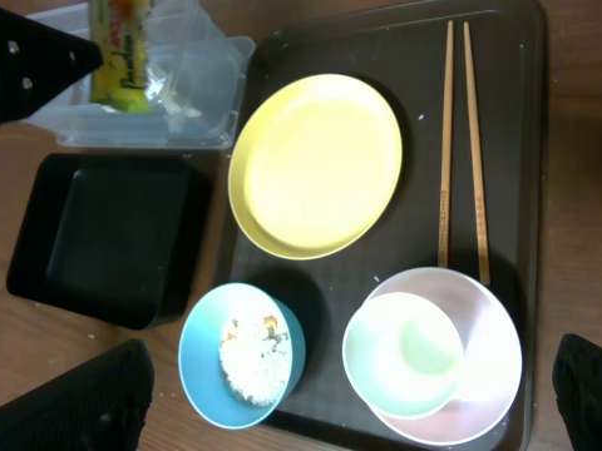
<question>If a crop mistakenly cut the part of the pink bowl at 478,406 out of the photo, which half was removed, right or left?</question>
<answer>right</answer>
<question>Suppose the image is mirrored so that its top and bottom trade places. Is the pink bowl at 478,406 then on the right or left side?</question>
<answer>right</answer>
